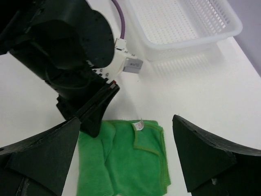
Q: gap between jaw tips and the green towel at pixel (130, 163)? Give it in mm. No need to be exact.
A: Around 210 mm.
